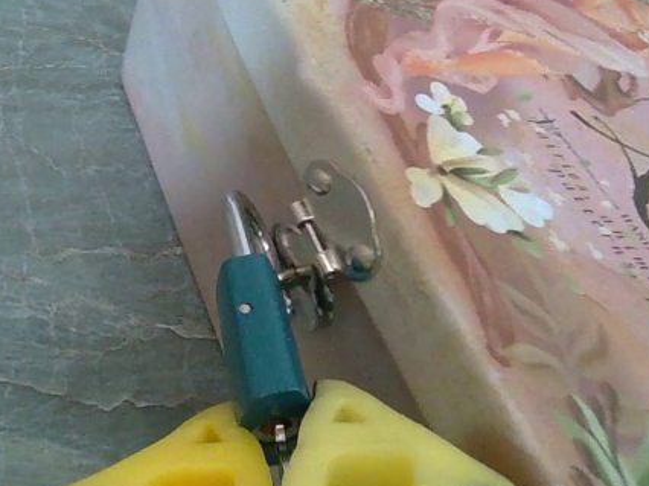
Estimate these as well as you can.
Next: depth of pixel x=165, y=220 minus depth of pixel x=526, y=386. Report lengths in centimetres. 8.9 cm
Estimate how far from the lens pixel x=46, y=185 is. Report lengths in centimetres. 16.7 cm
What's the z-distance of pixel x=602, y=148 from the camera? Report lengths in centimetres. 13.8 cm
